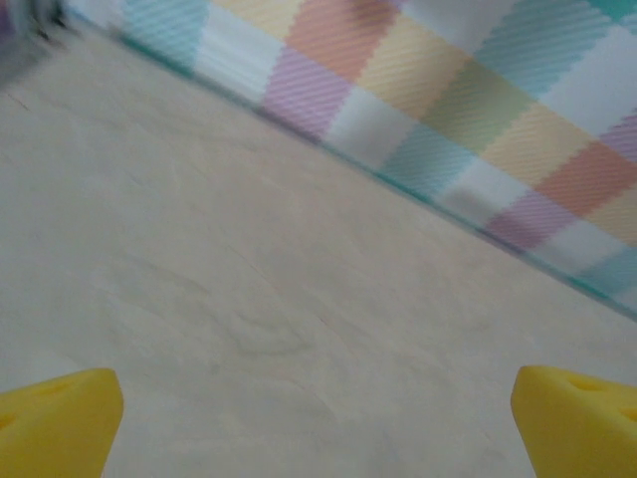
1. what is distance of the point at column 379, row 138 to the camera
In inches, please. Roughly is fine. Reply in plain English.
The distance between the lens and the point at column 379, row 138 is 19in.
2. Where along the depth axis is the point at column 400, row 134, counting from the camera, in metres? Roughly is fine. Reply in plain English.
Along the camera's viewing axis, the point at column 400, row 134 is 0.47m out.
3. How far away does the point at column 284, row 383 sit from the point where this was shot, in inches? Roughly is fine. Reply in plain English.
From the lens, the point at column 284, row 383 is about 12in away.
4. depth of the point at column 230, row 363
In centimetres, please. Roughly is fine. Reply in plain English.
Measured from the camera, the point at column 230, row 363 is 29cm away.
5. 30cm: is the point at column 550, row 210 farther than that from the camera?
Yes.
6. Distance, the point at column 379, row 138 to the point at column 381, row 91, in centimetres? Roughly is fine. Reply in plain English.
The distance of the point at column 379, row 138 from the point at column 381, row 91 is about 6cm.
